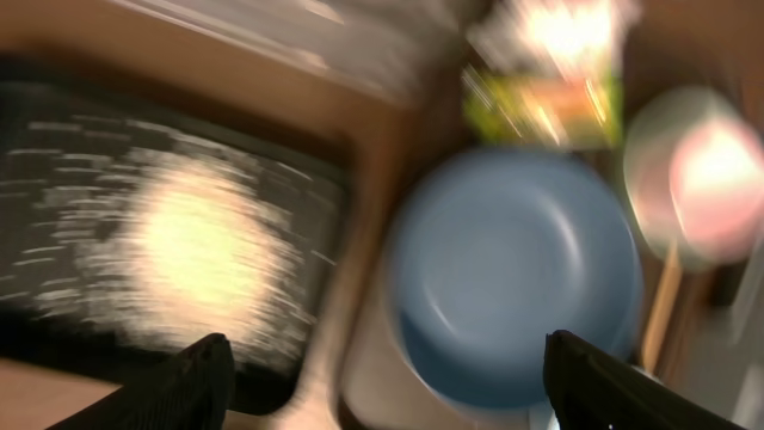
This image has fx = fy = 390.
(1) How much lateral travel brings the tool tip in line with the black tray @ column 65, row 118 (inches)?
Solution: left 9.0
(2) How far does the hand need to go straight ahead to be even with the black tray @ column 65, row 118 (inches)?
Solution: 8.0
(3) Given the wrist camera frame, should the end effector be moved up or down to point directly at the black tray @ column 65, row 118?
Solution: up
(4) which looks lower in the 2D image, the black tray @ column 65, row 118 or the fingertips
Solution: the fingertips
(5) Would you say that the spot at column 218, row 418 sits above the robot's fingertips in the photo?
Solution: no
